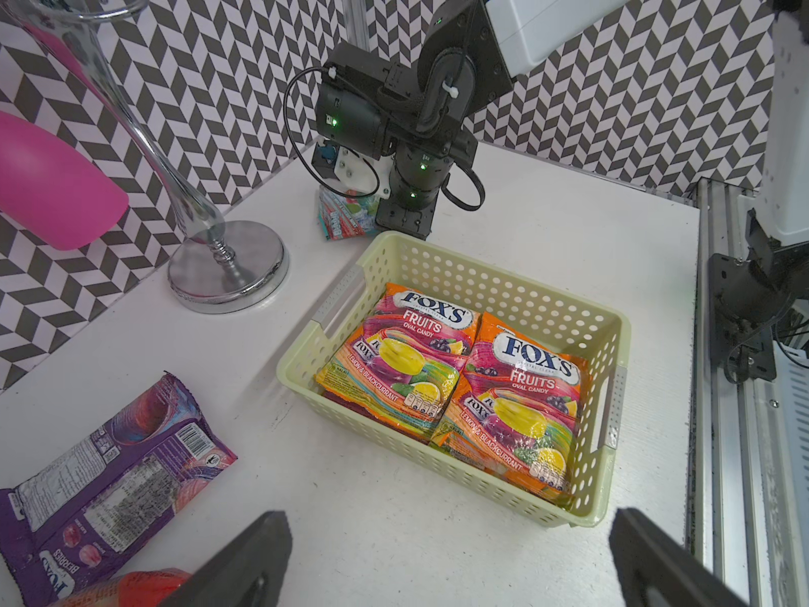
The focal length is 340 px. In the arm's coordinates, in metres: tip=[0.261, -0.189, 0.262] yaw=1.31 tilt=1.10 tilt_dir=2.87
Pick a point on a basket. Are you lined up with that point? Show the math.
Basket: pixel (578, 327)
Where the gripper would land if lowered vertically: (431, 564)
Offset right in the picture ≈ 0.167 m
Offset up in the picture ≈ 0.204 m
Picture right, in the arm's axes = (cos(yaw), sin(yaw)) = (cos(1.31), sin(1.31)) = (0.258, 0.966)
Picture up, in the arm's axes = (-sin(yaw), cos(yaw)) = (-0.966, 0.258)
Move = offset right · picture right + offset up · picture up = 0.167 · (0.258, 0.966) + 0.204 · (-0.966, 0.258) = (-0.154, 0.214) m
New position = tip + move = (0.261, -0.189) + (-0.154, 0.214) = (0.107, 0.025) m
Length of the move = √((-0.154)² + 0.214²) = 0.264 m
Lined up (within 0.02 m)? 0.264 ≥ 0.02, so no
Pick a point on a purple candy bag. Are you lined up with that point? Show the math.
Purple candy bag: pixel (79, 517)
Where the gripper would land if lowered vertically: (431, 564)
Offset right in the picture ≈ -0.301 m
Offset up in the picture ≈ 0.033 m
Picture right, in the arm's axes = (cos(yaw), sin(yaw)) = (cos(1.31), sin(1.31)) = (0.258, 0.966)
Picture up, in the arm's axes = (-sin(yaw), cos(yaw)) = (-0.966, 0.258)
Move = offset right · picture right + offset up · picture up = -0.301 · (0.258, 0.966) + 0.033 · (-0.966, 0.258) = (-0.110, -0.282) m
New position = tip + move = (0.261, -0.189) + (-0.110, -0.282) = (0.151, -0.471) m
Length of the move = √((-0.110)² + (-0.282)²) = 0.303 m
Lined up (within 0.02 m)? 0.303 ≥ 0.02, so no
